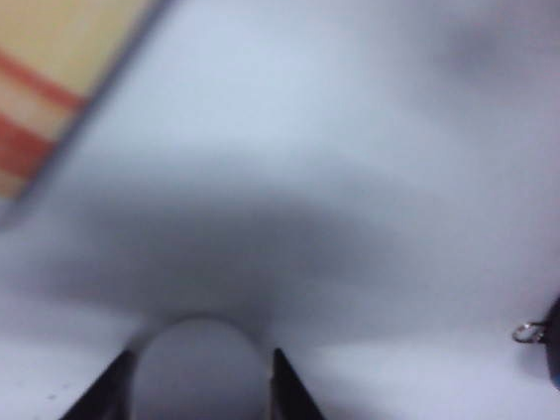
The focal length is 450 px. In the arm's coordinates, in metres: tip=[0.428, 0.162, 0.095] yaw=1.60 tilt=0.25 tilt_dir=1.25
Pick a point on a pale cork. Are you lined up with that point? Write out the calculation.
Pale cork: at (199, 364)
Going straight down, the gripper lands at: (206, 355)
Offset right in the picture ~ -0.002 m
Offset up in the picture ~ 0.005 m (measured in the arm's xy plane; from this camera angle, the point appears below the landing spot)
Picture right, in the arm's axes = (cos(yaw), sin(yaw)) = (cos(1.60), sin(1.60)) = (-0.029, 1.000)
Picture up, in the arm's axes = (-sin(yaw), cos(yaw)) = (-1.000, -0.029)
Move = offset right * picture right + offset up * picture up = -0.002 * (-0.029, 1.000) + 0.005 * (-1.000, -0.029) = (-0.005, -0.002) m
Goal = tip + move = (0.428, 0.162) + (-0.005, -0.002) = (0.423, 0.160) m
Distance to move = sqrt((-0.005)**2 + (-0.002)**2) = 0.005 m
Lined up (within 0.02 m)? 0.005 < 0.02, so yes
